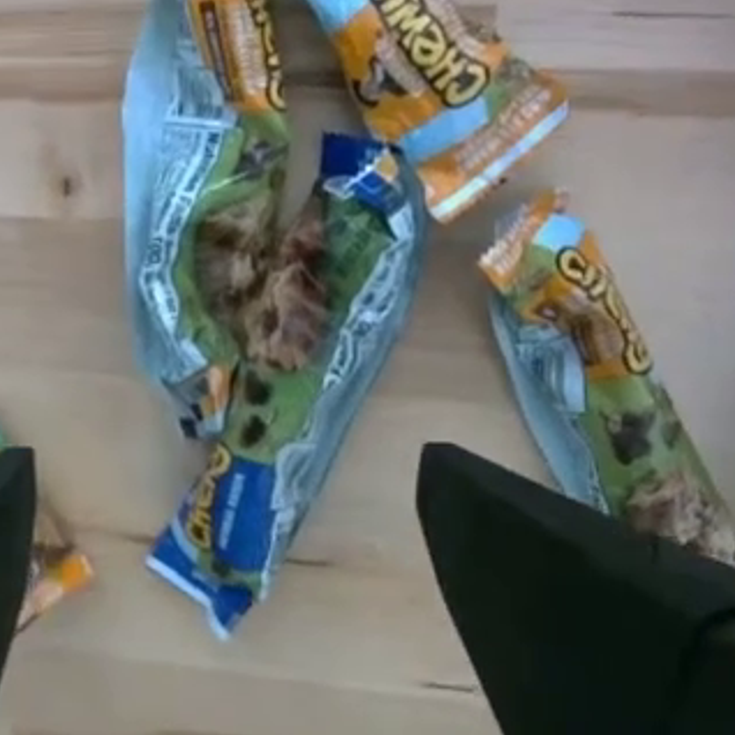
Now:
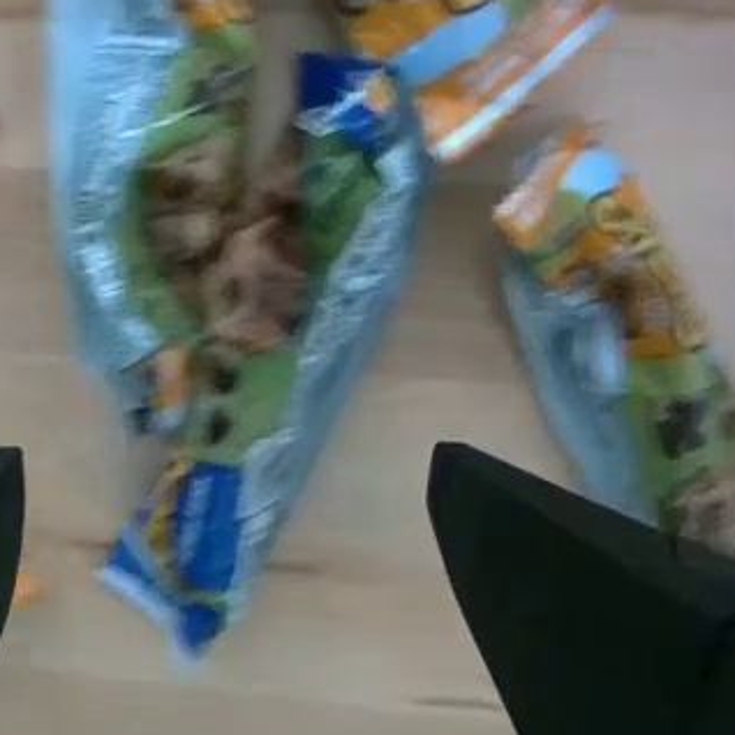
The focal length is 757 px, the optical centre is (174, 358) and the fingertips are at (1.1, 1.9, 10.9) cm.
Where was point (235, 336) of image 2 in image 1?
[270, 357]
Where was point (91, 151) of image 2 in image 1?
[160, 205]
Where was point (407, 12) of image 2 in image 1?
[411, 105]
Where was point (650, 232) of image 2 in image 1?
[604, 279]
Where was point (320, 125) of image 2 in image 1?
[342, 191]
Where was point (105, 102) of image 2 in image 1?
[172, 168]
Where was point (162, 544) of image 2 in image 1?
[202, 532]
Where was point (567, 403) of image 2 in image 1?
[542, 419]
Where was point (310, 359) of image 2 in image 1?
[332, 378]
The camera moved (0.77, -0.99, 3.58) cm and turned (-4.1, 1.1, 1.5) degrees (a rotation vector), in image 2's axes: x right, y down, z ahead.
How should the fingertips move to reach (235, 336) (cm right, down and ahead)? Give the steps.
In image 1: (270, 357)
Lens distortion: small
With the camera's turn undone = (270, 357) rotated by (4.1, -1.1, -1.5) degrees = (255, 300)
Parallax in y = 300 - 336 = -36 px
Pixels from centre = 300 - 358 = -58 px
Depth = (focal length · move down - pixels from centre · move ahead) / parallax = (757 · (-0.99) - (-58) · 3.58) / (-36) = (-749.43 - (-207.64)) / (-36) = -541.79 / (-36) = 15.0 cm
Right of the camera = (x - centre x) · depth / focal length = (235 - 174) · 15.0 / 757 = 1.2 cm
Down from the camera = (y - centre y) · depth / focal length = (336 - 358) · 15.0 / 757 = -0.4 cm
Offset = (right, down, depth) - fingertips = (1.2, -0.4, 15.0) - (1.1, 1.9, 10.9) = (0.1, -2.3, 4.1) cm
Between the fingers? no
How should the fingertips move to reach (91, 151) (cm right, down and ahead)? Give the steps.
In image 1: (160, 205)
Lens distortion: small
With the camera's turn undone = (160, 205) rotated by (4.1, -1.1, -1.5) degrees = (140, 148)
Parallax in x = 140 - 91 = 49 px
Pixels from centre = 140 - 174 = -34 px
Depth = (focal length · move right - pixels from centre · move ahead) / parallax = (757 · 0.77 - (-34) · 3.58) / 49 = (582.89 - (-121.72)) / 49 = 704.61 / 49 = 14.4 cm
Right of the camera = (x - centre x) · depth / focal length = (91 - 174) · 14.4 / 757 = -1.6 cm
Down from the camera = (y - centre y) · depth / focal length = (151 - 358) · 14.4 / 757 = -3.9 cm
Offset = (right, down, depth) - fingertips = (-1.6, -3.9, 14.4) - (1.1, 1.9, 10.9) = (-2.7, -5.8, 3.5) cm
Between the fingers? no
